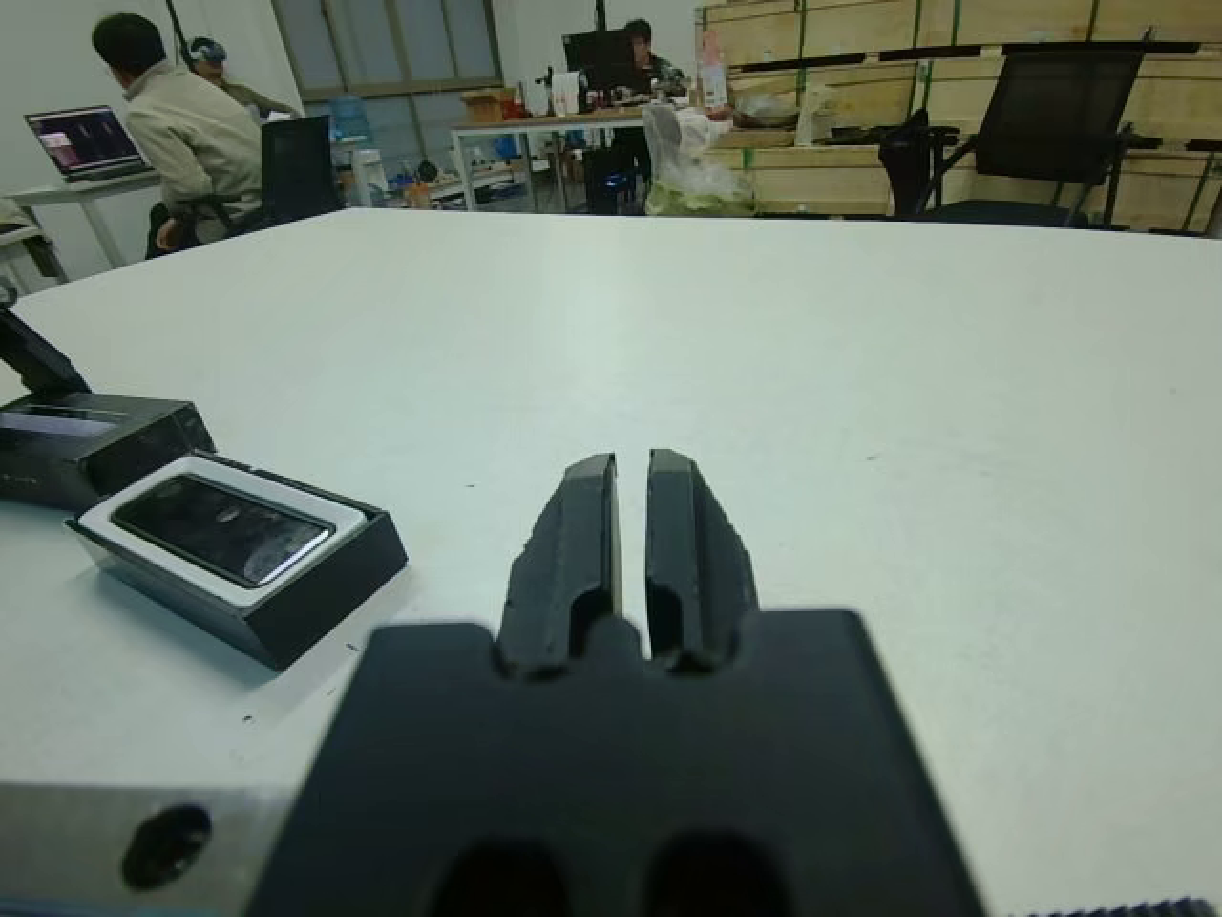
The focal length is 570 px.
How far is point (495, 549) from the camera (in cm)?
19.4
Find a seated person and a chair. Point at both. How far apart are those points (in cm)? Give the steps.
Seated person: pixel (180, 125), depth ≈ 177.0 cm
Chair: pixel (1060, 125), depth ≈ 173.5 cm
Gap across the image ≈ 279.0 cm
Depth gap = 177.0 - 173.5 = 3.5 cm
Straight-line distance = sqrt(gap across the image^2 + depth gap^2) = sqrt(279.0^2 + 3.5^2) = 279.0 cm
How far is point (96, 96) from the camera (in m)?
2.65
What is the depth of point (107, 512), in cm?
19.2
